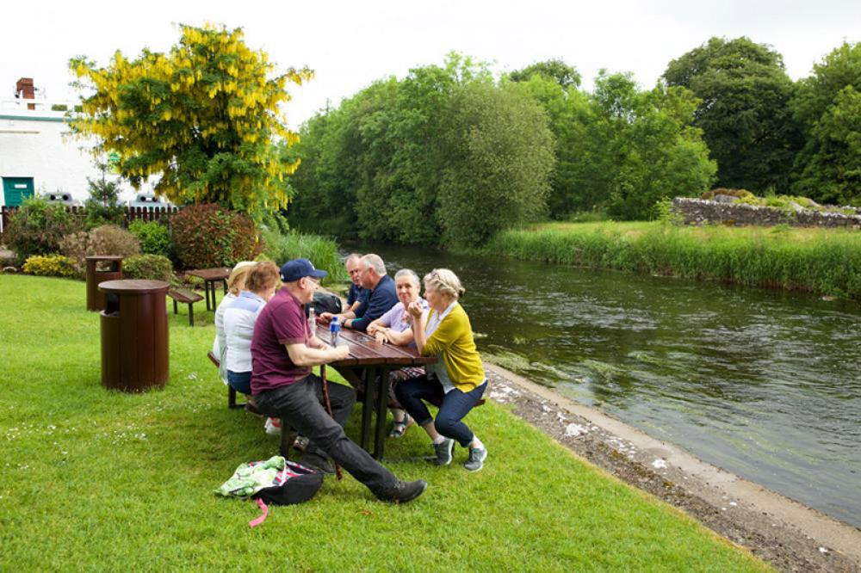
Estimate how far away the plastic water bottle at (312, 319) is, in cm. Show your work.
Edge pixels: (311, 306), (313, 336)
Actual size ~ 26.1 cm
Apparent size = sqrt((313 - 311)**2 + (336 - 306)**2) = 30 px
Focal length ~ 700 px
Distance from the camera = focal length * actual size / apparent size = 700 * 26.1 / 30 = 609.0 cm
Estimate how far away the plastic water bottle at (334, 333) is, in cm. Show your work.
Edge pixels: (336, 317), (333, 346)
Actual size ~ 25.5 cm
Apparent size = sqrt((336 - 333)**2 + (346 - 317)**2) = 29 px
Distance from the camera = focal length * actual size / apparent size = 700 * 25.5 / 29 = 615.5 cm
